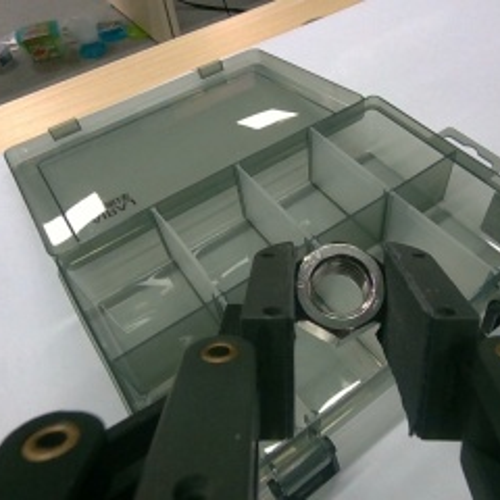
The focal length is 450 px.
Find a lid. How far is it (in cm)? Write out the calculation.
Position in the image: (113, 161)
Edge pixels: (27, 205), (301, 68)
Size in pixels = sqrt((301 - 27)^2 + (205 - 68)^2) = 306 px
Real size: about 20.1 cm
Distance from the camera = focal length * real size / size in pixels = 450 * 20.1 / 306 = 29.6 cm
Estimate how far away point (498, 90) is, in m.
0.337
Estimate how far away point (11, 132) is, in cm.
36.1
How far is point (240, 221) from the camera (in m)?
0.262
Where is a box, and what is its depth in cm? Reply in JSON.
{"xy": [244, 161], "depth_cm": 23.7}
